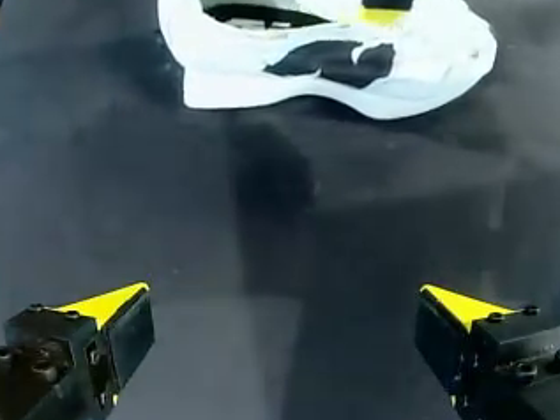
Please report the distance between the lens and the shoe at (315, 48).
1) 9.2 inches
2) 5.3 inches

1)

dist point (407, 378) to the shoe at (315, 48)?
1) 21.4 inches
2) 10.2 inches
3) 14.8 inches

2)

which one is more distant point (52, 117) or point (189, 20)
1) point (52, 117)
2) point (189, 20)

1)

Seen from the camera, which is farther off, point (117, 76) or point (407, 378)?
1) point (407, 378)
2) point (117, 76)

2)

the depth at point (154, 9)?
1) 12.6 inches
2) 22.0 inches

1)

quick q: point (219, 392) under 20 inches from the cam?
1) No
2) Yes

2)

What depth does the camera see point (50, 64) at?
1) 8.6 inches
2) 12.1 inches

2)

